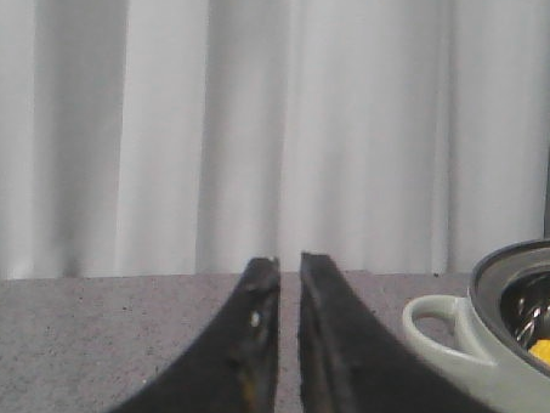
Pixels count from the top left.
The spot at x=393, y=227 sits six hundred ninety-two millimetres from the camera.
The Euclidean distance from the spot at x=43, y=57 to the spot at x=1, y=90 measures sixty-one millimetres.
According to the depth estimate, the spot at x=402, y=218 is six hundred eighty-nine millimetres from the camera.
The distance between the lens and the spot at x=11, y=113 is six hundred forty-three millimetres.
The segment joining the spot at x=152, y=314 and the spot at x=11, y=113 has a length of two hundred sixty-two millimetres.
